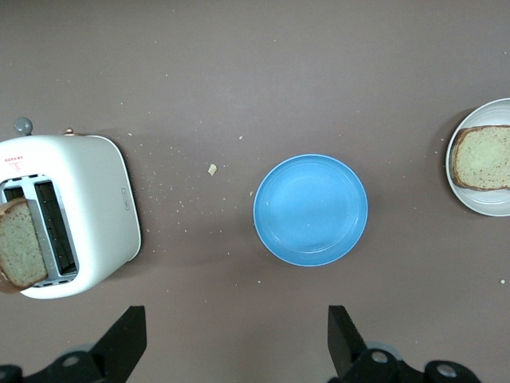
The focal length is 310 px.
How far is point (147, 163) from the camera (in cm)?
55.0
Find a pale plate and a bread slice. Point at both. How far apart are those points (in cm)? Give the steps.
Pale plate: pixel (492, 203), depth: about 53.4 cm
Bread slice: pixel (21, 262), depth: about 37.7 cm
Offset in the image plane: about 70.5 cm
Depth offset = 53.4 - 37.7 = 15.7 cm
Straight-line distance = sqrt(offset in the image plane^2 + depth offset^2) = sqrt(70.5^2 + 15.7^2) = 72.2 cm
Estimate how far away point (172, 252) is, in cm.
57.5
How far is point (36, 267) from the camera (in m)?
0.398
